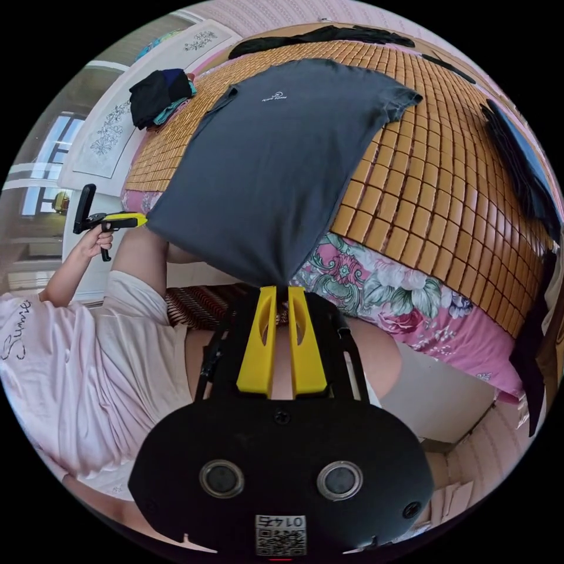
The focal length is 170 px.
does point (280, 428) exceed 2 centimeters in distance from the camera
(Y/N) Y
